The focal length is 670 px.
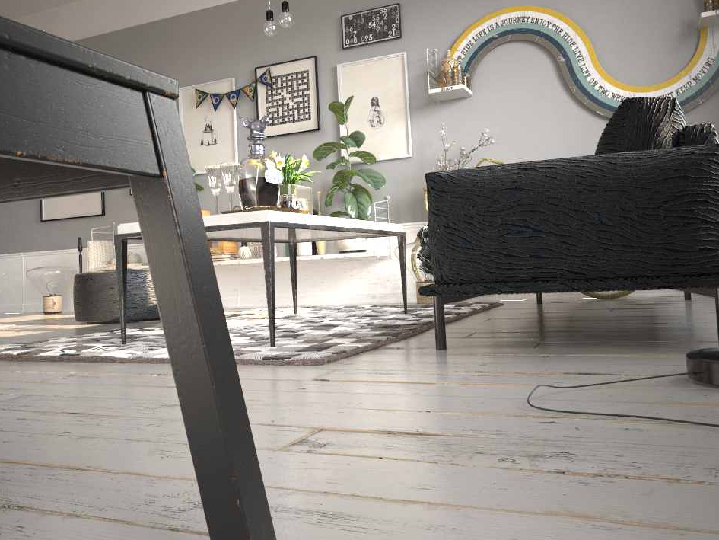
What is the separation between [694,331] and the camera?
2390 millimetres

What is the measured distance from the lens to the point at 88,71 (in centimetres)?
49

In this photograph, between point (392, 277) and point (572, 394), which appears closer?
point (572, 394)

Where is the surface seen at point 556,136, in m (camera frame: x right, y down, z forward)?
(1.36, -0.92, 4.63)

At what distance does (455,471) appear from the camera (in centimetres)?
94

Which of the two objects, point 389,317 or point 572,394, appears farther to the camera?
point 389,317

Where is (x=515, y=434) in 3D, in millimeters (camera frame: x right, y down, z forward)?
(254, 267, 1120)

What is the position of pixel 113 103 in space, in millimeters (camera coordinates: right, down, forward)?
(-189, -128, 509)

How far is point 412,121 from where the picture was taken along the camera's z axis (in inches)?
198

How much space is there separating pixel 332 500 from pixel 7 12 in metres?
7.26

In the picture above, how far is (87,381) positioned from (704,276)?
176 centimetres

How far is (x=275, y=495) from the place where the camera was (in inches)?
34.4

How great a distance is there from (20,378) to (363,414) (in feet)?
4.13

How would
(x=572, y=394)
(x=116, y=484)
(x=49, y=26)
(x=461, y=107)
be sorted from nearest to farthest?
(x=116, y=484)
(x=572, y=394)
(x=461, y=107)
(x=49, y=26)

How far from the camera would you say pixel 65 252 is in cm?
647

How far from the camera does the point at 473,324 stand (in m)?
3.10

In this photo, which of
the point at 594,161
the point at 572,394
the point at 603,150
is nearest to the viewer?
the point at 572,394

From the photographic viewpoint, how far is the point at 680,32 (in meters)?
4.30

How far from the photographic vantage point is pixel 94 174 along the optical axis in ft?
1.98

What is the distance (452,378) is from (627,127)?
3.63ft

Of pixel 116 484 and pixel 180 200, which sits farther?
pixel 116 484

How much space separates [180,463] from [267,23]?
107 inches

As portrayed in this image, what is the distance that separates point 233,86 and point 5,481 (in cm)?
504
